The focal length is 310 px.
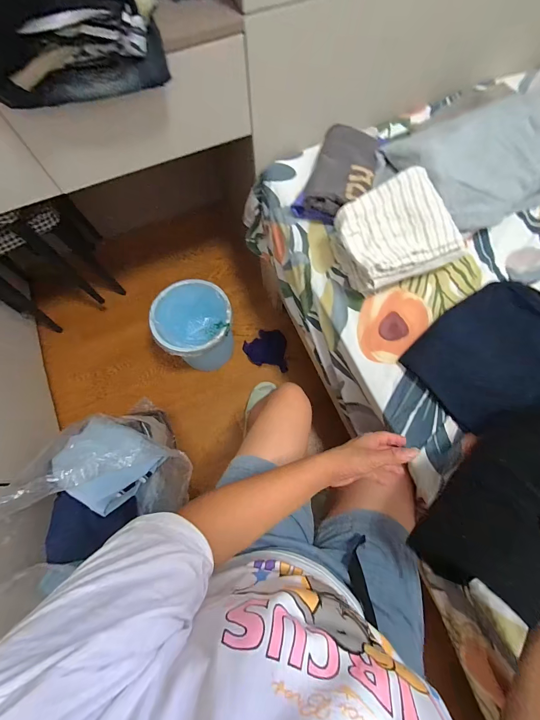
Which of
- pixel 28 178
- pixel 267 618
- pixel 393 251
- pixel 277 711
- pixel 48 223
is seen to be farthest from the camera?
pixel 48 223

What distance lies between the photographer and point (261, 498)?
1.311ft

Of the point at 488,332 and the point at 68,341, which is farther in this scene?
the point at 68,341

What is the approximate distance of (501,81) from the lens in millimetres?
782

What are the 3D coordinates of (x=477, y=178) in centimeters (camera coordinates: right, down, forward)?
(42.8, -37.2, 63.2)

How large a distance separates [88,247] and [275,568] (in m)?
1.168

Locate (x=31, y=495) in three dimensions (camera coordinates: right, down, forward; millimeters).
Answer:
(-470, 267, 606)

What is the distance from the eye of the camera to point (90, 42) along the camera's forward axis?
439 mm

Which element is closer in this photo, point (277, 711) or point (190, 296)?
point (277, 711)

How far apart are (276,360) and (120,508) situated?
0.653 meters

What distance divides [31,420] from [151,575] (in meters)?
0.973

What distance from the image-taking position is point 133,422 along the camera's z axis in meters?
0.825

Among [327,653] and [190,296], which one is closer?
[327,653]

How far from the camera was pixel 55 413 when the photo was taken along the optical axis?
3.428 feet

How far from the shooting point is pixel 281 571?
15.48 inches

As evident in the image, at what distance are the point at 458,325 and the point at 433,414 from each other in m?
0.185

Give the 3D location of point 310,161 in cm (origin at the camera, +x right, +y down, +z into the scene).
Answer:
(9.7, -47.6, 73.6)

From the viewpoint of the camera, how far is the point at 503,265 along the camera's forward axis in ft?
2.088

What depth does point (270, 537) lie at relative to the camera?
480 millimetres

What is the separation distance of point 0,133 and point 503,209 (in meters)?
0.961

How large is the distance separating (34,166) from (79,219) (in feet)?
1.515

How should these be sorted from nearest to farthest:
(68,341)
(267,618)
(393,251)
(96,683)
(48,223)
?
1. (96,683)
2. (267,618)
3. (393,251)
4. (48,223)
5. (68,341)

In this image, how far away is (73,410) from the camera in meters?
1.052
